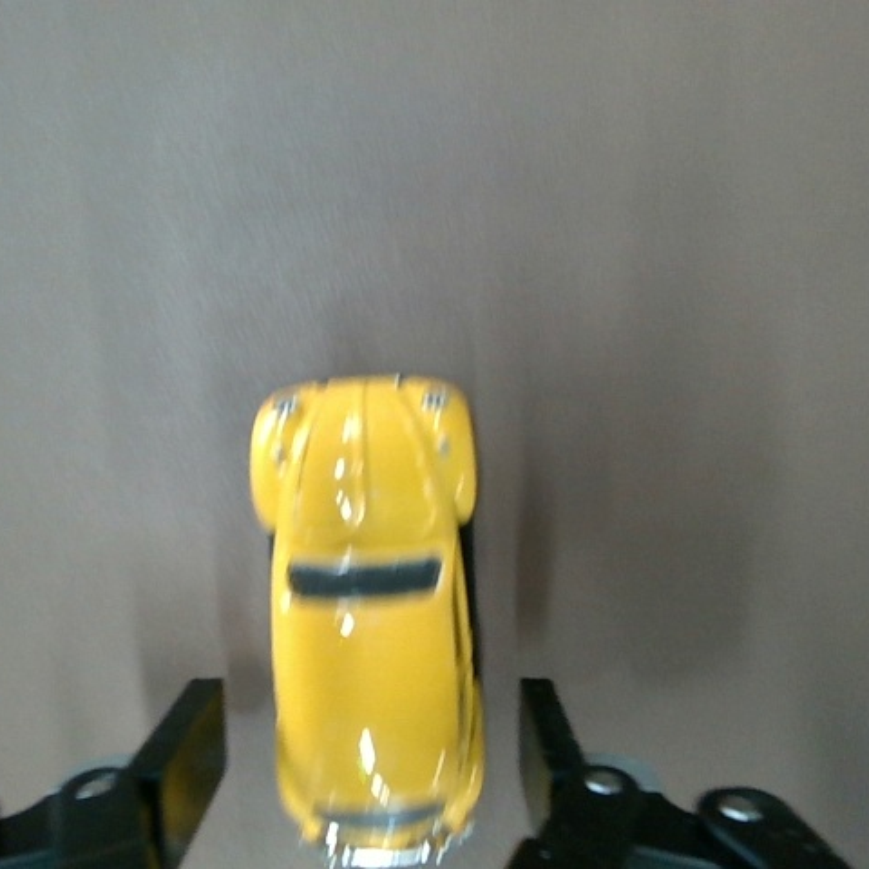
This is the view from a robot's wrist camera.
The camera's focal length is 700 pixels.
**Question:** How far are the tips of the gripper jaws from the yellow beetle car near x=362, y=462 in centimeters? Leave out the unit.
**Answer:** 6.7

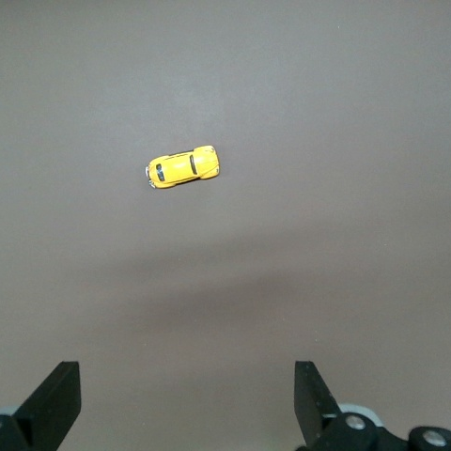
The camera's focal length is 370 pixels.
**Question:** How far are the tips of the gripper jaws from the yellow beetle car near x=167, y=171 in centimeters? Leave out the unit.
**Answer:** 40.6

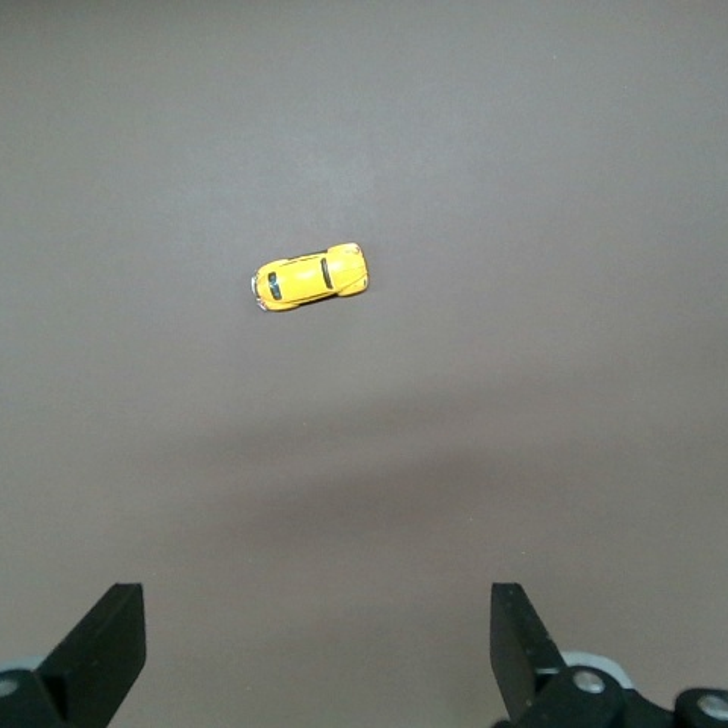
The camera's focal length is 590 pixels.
**Question:** How far are the tips of the gripper jaws from the yellow beetle car near x=285, y=284 in centimeters? Leave out the unit.
**Answer:** 41.6

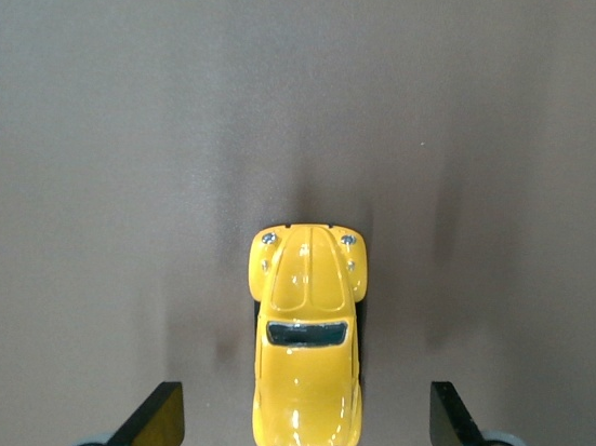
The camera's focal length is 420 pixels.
**Question:** How far are the tips of the gripper jaws from the yellow beetle car near x=307, y=267 in centimeters? Leave out the unit.
**Answer:** 4.9

